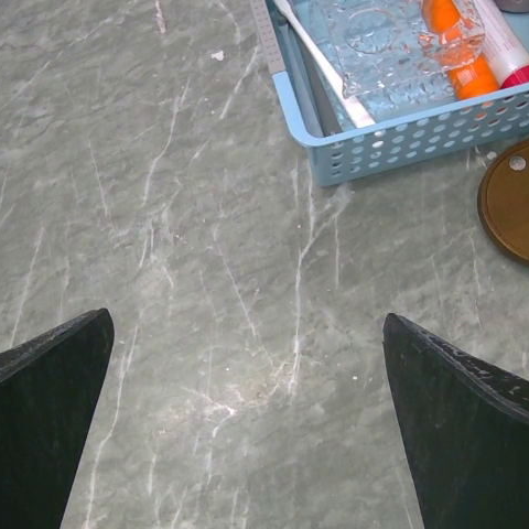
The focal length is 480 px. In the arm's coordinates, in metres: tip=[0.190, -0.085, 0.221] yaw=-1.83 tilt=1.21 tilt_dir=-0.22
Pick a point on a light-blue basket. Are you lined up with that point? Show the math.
Light-blue basket: pixel (411, 138)
Spot straight below the gripper: (289, 381)
Offset right in the picture ≈ 0.092 m
Offset up in the picture ≈ 0.164 m
Picture right, in the arm's axes = (cos(yaw), sin(yaw)) = (cos(-1.83), sin(-1.83)) = (-0.256, -0.967)
Picture up, in the arm's axes = (-sin(yaw), cos(yaw)) = (0.967, -0.256)
Move = offset right · picture right + offset up · picture up = 0.092 · (-0.256, -0.967) + 0.164 · (0.967, -0.256) = (0.135, -0.131) m
Goal = tip + move = (0.190, -0.085) + (0.135, -0.131) = (0.325, -0.216) m
Distance to move = √(0.135² + (-0.131)²) = 0.188 m
Lined up (within 0.02 m)? 0.188 ≥ 0.02, so no
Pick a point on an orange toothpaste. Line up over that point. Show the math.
Orange toothpaste: pixel (472, 79)
Spot straight below the gripper: (289, 381)
Offset right in the picture ≈ 0.148 m
Offset up in the picture ≈ 0.229 m
Picture right, in the arm's axes = (cos(yaw), sin(yaw)) = (cos(-1.83), sin(-1.83)) = (-0.256, -0.967)
Picture up, in the arm's axes = (-sin(yaw), cos(yaw)) = (0.967, -0.256)
Move = offset right · picture right + offset up · picture up = 0.148 · (-0.256, -0.967) + 0.229 · (0.967, -0.256) = (0.184, -0.202) m
Goal = tip + move = (0.190, -0.085) + (0.184, -0.202) = (0.374, -0.287) m
Distance to move = √(0.184² + (-0.202)²) = 0.273 m
Lined up before moving (within 0.02 m)? 0.273 ≥ 0.02, so no
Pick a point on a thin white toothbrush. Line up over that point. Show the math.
Thin white toothbrush: pixel (358, 115)
Spot straight below the gripper: (289, 381)
Offset right in the picture ≈ 0.060 m
Offset up in the picture ≈ 0.212 m
Picture right, in the arm's axes = (cos(yaw), sin(yaw)) = (cos(-1.83), sin(-1.83)) = (-0.256, -0.967)
Picture up, in the arm's axes = (-sin(yaw), cos(yaw)) = (0.967, -0.256)
Move = offset right · picture right + offset up · picture up = 0.060 · (-0.256, -0.967) + 0.212 · (0.967, -0.256) = (0.190, -0.112) m
Goal = tip + move = (0.190, -0.085) + (0.190, -0.112) = (0.380, -0.197) m
Distance to move = √(0.190² + (-0.112)²) = 0.221 m
Lined up before moving (within 0.02 m)? 0.221 ≥ 0.02, so no
